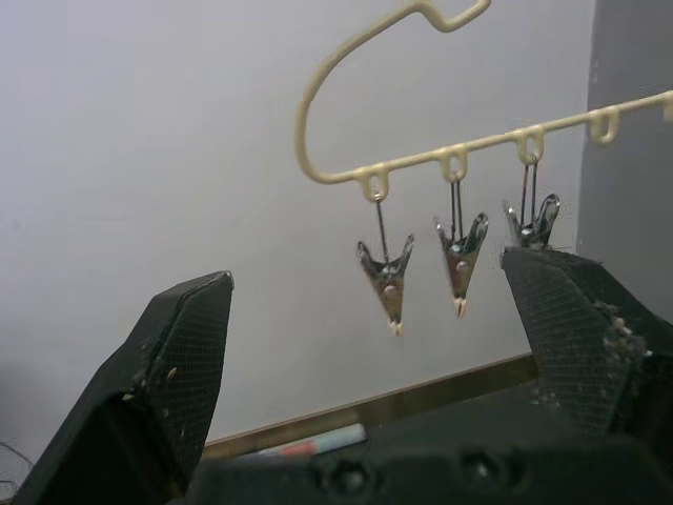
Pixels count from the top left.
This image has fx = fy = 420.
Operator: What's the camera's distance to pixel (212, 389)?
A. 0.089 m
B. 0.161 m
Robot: A.
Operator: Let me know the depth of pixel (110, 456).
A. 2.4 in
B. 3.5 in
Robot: A.
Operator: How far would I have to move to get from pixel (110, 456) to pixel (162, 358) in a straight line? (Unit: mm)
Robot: 16 mm.
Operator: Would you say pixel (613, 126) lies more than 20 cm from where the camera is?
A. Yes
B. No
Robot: A.
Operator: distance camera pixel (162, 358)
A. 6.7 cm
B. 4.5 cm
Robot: A.
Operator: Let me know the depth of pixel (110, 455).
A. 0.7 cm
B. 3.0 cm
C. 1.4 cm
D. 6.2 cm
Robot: D.
